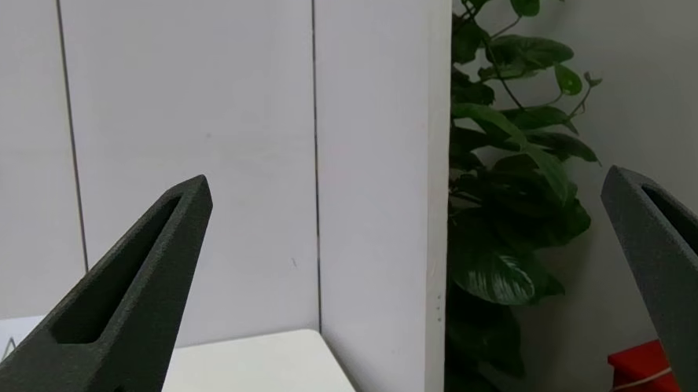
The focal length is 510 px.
Q1. The surface at <405, 42> is how far from the camera, in mm?
A1. approximately 620 millimeters

Q2. Estimate the real-world distance between the surface at <630, 235> and the surface at <294, 379>. [mm]
A2. approximately 790 millimeters

Q3. In three-dimensional space, how far apart are the surface at <82, 186> and the surface at <405, 42>, in mm?
A3. approximately 579 millimeters

Q4. How far off is the surface at <519, 51> from whoever took this picture, in mm?
A4. approximately 1214 millimeters

